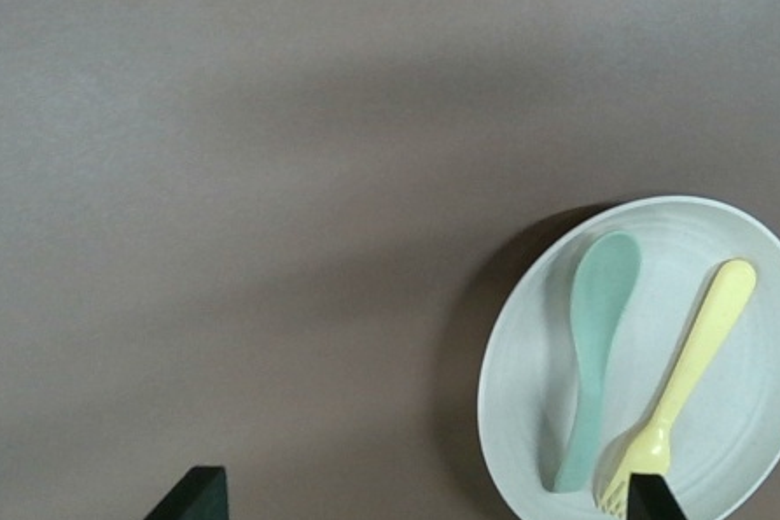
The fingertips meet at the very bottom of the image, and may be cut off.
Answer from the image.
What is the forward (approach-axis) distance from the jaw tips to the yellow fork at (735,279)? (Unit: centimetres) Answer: Something like 21.4 cm.
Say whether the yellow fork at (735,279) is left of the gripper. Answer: No
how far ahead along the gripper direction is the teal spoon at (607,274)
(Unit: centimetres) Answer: Looks like 18.2 cm.
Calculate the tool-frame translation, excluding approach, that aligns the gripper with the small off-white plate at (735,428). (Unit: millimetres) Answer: It's 167 mm to the right and 60 mm down in the gripper's frame.
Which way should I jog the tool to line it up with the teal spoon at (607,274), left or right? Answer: Easy: right.
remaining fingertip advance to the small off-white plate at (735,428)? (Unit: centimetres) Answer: That'd be 23.2 cm.
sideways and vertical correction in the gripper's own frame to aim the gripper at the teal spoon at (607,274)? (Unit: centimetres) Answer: To line the gripper up with the teal spoon at (607,274) in its own frame, it should move 7.9 cm to the right and 3.7 cm up.
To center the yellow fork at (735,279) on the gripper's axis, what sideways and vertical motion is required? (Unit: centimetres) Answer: To line the gripper up with the yellow fork at (735,279) in its own frame, it should move 15.6 cm to the right and 3.1 cm up.
